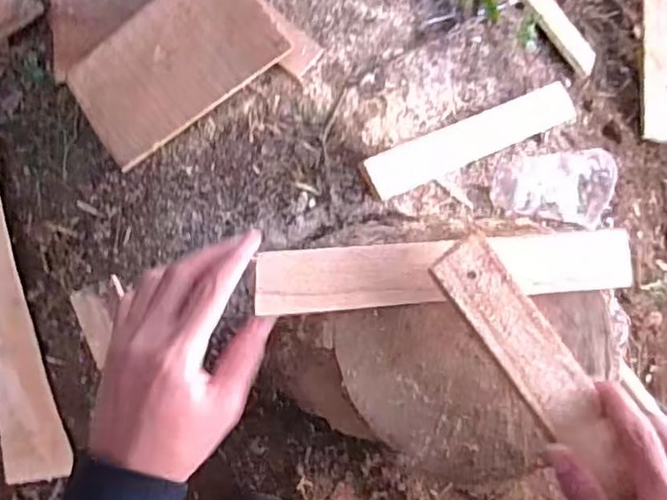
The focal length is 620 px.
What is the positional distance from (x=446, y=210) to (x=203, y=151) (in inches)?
8.96

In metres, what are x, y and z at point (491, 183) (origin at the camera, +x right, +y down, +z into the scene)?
(0.146, -0.064, 0.597)

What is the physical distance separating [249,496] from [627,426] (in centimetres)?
30.0

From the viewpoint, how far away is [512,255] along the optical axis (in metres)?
0.414

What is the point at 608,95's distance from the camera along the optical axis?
763mm

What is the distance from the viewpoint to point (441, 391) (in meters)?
0.410

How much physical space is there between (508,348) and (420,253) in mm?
76

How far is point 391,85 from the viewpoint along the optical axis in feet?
1.898

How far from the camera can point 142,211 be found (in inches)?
21.77

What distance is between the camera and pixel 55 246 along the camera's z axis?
55.6cm

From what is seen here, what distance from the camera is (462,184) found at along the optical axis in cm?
58.7

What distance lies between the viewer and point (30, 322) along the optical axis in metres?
0.550

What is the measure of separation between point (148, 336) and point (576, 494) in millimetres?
264

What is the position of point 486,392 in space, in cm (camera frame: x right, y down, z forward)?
(9.7, 9.1, 41.4)

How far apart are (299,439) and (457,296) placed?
0.222 metres

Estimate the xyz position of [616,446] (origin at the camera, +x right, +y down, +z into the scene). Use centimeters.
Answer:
(16.4, 11.5, 38.3)

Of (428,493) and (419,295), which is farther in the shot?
(428,493)

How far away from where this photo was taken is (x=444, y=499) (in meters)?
0.561

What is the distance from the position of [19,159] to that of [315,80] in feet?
0.948
